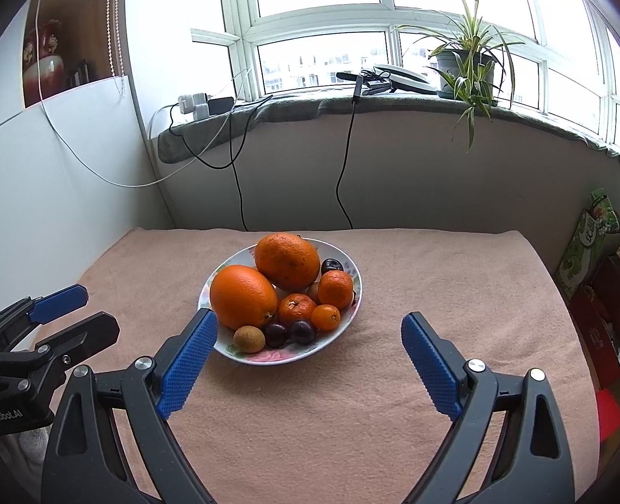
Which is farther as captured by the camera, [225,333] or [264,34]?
[264,34]

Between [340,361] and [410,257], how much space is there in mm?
173

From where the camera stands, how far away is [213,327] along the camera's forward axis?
10.6 centimetres

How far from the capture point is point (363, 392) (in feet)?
0.609

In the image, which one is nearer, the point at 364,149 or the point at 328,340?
the point at 328,340

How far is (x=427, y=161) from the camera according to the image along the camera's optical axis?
0.416 metres

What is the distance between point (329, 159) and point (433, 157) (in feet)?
0.673

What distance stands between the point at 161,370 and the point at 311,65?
1321mm

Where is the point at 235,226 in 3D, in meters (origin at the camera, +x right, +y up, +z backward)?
(-0.184, 0.063, -0.593)

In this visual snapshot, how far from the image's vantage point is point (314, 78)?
1017mm

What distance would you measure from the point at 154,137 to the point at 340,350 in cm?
64.3

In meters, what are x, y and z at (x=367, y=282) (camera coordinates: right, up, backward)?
(0.068, -0.037, -0.291)

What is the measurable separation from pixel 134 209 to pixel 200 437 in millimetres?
566

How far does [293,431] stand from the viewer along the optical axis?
0.162 m

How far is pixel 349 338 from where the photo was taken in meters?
0.232

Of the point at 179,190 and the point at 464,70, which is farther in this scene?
the point at 179,190

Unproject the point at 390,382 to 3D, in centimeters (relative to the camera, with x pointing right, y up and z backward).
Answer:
(7.0, -11.5, -18.9)

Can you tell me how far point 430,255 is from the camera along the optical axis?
311 millimetres

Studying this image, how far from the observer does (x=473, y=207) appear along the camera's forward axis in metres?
0.446

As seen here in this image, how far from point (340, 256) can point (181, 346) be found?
22.7 centimetres

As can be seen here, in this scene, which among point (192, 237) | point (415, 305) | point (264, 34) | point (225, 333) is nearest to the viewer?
point (225, 333)

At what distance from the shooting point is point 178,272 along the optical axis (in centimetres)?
35.1

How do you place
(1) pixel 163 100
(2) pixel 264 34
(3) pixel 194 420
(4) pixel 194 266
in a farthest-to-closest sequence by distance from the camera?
(2) pixel 264 34 → (1) pixel 163 100 → (4) pixel 194 266 → (3) pixel 194 420
